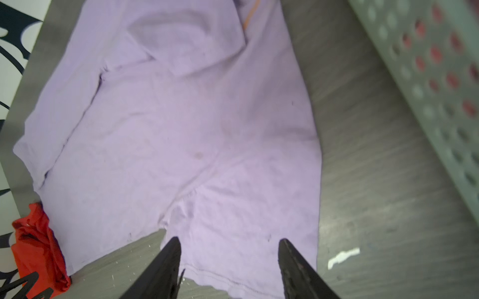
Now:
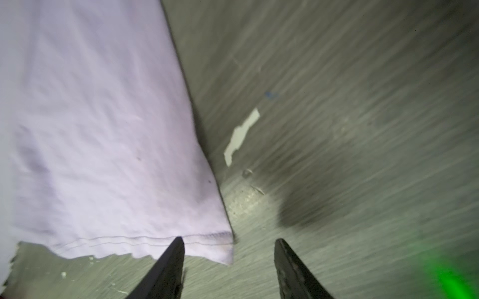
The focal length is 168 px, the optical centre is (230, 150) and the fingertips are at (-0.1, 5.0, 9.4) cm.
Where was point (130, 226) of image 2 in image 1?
[236, 273]
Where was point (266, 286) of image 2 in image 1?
out of view
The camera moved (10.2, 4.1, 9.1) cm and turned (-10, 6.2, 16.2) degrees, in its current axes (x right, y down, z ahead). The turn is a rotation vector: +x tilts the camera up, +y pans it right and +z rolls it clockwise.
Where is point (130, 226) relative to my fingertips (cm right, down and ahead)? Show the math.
Match in image 1: (236, 273)
Lens distortion: small
With the camera's turn undone = (236, 273) rotated by (10, -6.2, -16.2) degrees = (245, 229)
Disparity in x = 245 - 130 = 115 px
Pixels from centre = 245 - 230 = 15 px
Depth = (focal length * move right - pixels from centre * move ahead) / disparity = (168 * 10.2 - 15 * 9.1) / 115 = (1713.6 - 136.5) / 115 = 1577.1 / 115 = 13.7 cm
Right of the camera ≈ -8.1 cm
Down from the camera ≈ 5.8 cm
From the fingertips = (right, down, depth) - fingertips = (-8.1, 5.8, 13.7) - (-0.1, 5.0, 9.4) = (-8.0, 0.8, 4.3) cm
Between the fingers? no
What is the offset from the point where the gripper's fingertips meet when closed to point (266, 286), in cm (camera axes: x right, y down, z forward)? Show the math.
Match in image 1: out of view, so can't triangulate
Depth by eye ≈ 12.3 cm
Right of the camera ≈ 2.7 cm
Down from the camera ≈ 9.4 cm
From the fingertips = (right, down, depth) - fingertips = (2.7, 9.4, 12.3) - (-0.1, 5.0, 9.4) = (2.8, 4.4, 2.9) cm
Between the fingers? no
